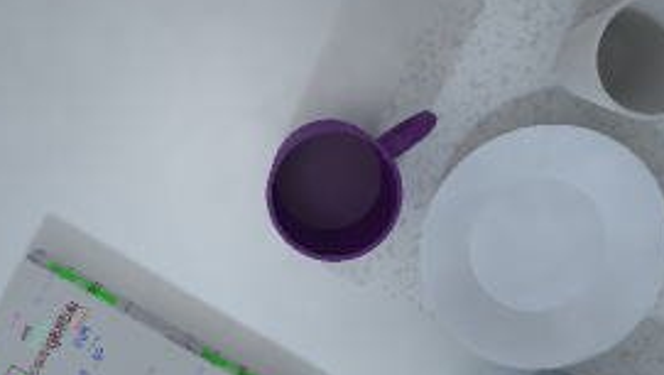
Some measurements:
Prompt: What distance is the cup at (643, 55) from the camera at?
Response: 51.6 cm or so.

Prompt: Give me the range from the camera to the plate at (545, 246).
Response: 54.7 cm.

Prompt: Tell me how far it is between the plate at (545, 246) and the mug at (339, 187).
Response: Approximately 14.5 cm.

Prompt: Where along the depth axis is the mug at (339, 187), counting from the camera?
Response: That's 53.6 cm.

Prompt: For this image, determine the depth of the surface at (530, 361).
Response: Around 54.0 cm.

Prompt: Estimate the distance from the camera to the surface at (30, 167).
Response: Somewhere near 53.0 cm.

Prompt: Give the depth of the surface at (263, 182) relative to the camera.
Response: 53.8 cm or so.

